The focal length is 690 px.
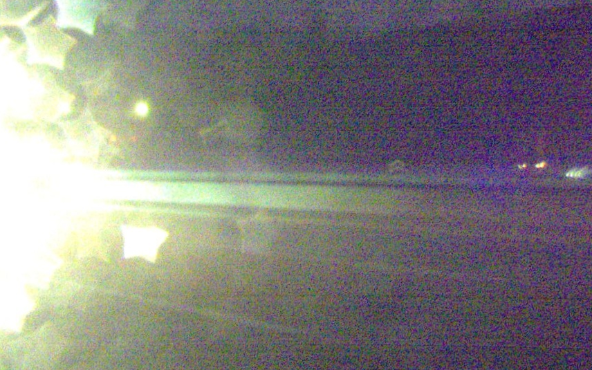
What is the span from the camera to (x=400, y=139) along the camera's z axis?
48637 millimetres

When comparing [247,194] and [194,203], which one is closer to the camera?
[247,194]

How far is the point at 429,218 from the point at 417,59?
108ft

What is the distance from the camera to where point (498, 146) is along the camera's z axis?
42.9 m

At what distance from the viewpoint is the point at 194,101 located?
255 feet

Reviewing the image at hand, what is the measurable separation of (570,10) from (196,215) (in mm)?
36804

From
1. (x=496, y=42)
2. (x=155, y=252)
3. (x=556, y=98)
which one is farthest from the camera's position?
(x=496, y=42)

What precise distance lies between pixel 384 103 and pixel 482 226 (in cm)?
3610

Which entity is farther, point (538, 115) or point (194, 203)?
point (538, 115)

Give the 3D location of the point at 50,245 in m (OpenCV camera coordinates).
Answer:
(-4.51, 1.08, 12.60)

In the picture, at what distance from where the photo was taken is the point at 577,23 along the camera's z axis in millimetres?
43071

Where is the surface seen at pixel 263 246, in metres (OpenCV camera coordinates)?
(-0.60, 1.08, 12.46)

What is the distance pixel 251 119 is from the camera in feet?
194

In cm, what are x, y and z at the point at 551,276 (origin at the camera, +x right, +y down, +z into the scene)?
(326, 114, 893)

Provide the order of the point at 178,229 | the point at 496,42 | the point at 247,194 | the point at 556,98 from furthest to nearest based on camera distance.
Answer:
the point at 496,42, the point at 556,98, the point at 247,194, the point at 178,229

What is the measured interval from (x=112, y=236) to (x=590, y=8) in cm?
4184

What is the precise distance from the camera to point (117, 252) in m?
11.6

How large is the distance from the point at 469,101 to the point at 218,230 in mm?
33382

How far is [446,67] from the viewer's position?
50.1 metres

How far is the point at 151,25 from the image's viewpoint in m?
2.38

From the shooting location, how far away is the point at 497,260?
1059cm

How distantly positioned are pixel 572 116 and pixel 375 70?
1673 centimetres

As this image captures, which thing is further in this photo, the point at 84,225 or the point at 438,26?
the point at 438,26
